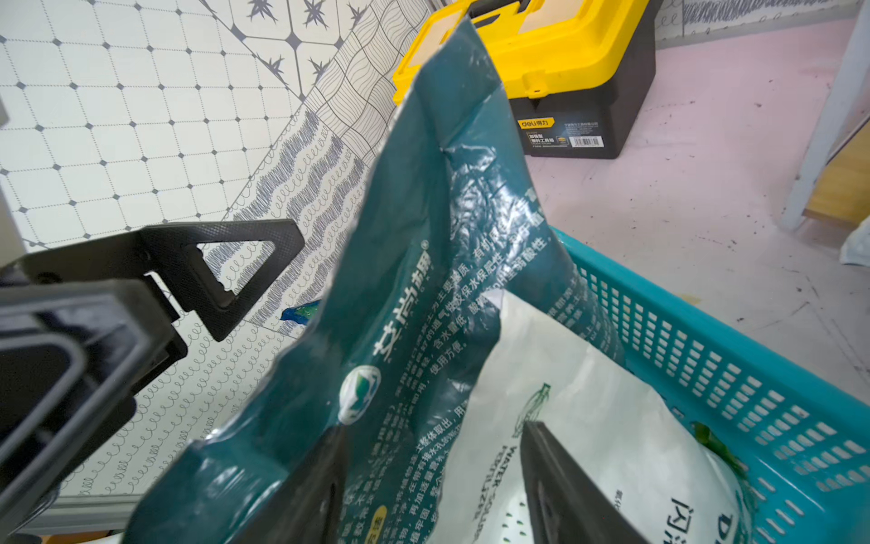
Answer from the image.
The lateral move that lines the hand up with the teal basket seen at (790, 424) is 22 centimeters to the right.
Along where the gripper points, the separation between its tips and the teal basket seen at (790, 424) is 7 centimeters.
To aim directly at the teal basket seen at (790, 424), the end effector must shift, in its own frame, down.
